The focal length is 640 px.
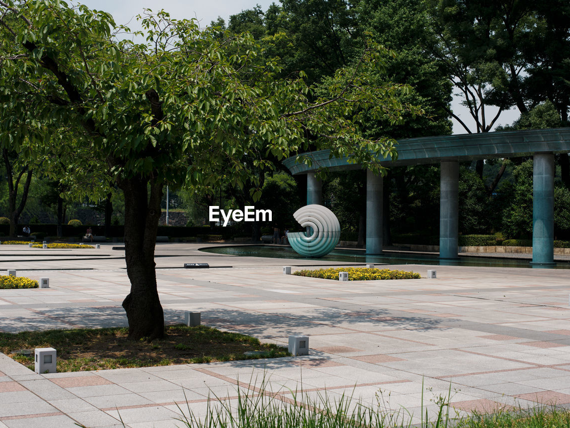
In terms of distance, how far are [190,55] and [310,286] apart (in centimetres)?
1156

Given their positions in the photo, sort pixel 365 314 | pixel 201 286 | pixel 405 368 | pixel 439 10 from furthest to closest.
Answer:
pixel 439 10 → pixel 201 286 → pixel 365 314 → pixel 405 368

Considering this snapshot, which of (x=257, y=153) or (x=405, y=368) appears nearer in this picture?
(x=405, y=368)

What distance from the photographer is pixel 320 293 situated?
58.8 ft

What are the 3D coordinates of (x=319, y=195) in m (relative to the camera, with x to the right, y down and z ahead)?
(2.40, -1.29, 43.98)

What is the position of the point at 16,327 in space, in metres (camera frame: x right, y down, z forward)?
(-4.78, 2.02, 11.45)

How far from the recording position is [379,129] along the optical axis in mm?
41268

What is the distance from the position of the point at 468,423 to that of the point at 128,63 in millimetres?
6907

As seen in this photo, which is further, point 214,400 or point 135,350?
point 135,350

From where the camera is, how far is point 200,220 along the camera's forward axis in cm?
7889

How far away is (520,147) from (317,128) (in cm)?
2307

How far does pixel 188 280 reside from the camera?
838 inches

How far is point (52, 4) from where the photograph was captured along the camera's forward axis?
844 centimetres

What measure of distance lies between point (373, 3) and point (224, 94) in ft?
129

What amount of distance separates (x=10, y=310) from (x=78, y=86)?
642cm

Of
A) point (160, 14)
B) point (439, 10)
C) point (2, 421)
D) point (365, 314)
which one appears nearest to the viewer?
point (2, 421)

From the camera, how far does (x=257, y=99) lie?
9.28 m

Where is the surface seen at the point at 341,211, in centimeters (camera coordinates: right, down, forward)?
(502, -20, 5643)

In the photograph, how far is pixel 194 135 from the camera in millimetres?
8220

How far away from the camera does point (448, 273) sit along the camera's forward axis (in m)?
25.5

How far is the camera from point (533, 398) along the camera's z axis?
7.09 m

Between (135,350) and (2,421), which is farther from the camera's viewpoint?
(135,350)

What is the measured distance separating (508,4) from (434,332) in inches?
1829
